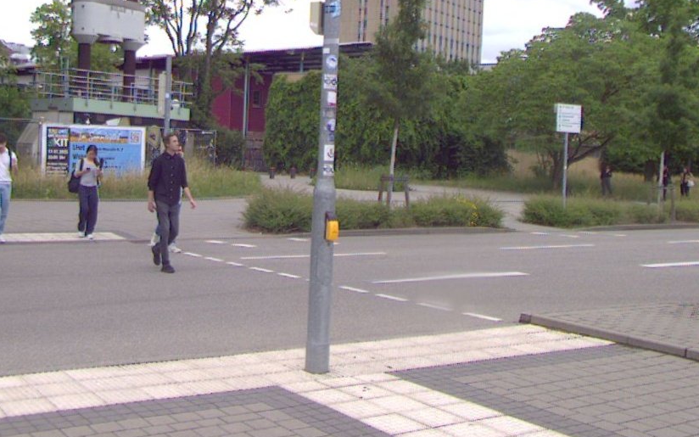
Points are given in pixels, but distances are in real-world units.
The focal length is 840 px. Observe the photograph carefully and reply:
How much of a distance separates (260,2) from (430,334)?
46350mm

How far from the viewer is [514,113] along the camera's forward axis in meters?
37.4

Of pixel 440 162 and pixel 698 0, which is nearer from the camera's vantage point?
pixel 440 162

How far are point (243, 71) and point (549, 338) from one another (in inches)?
2450

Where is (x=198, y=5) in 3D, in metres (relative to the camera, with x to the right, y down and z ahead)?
(-9.55, -12.97, 51.54)

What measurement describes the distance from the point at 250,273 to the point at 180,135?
1829cm

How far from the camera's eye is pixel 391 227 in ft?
64.3

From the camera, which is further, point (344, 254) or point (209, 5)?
point (209, 5)

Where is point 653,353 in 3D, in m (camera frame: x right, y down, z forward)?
(2.43, 1.04, 7.28)

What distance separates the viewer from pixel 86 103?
2519 centimetres

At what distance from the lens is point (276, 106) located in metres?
47.8

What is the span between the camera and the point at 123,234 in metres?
15.7

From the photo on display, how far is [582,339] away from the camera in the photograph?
25.3 ft

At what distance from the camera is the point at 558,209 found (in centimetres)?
2453

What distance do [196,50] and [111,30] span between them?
81.4ft

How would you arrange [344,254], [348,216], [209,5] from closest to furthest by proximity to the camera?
[344,254] < [348,216] < [209,5]

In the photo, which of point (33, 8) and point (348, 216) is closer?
point (348, 216)

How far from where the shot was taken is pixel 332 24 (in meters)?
5.65

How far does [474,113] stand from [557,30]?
5.67 m

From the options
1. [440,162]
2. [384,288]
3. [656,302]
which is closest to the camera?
[656,302]

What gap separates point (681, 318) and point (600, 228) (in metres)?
15.3

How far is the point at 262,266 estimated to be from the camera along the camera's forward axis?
39.7 ft

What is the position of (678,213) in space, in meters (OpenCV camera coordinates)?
(10.73, -0.22, 29.52)
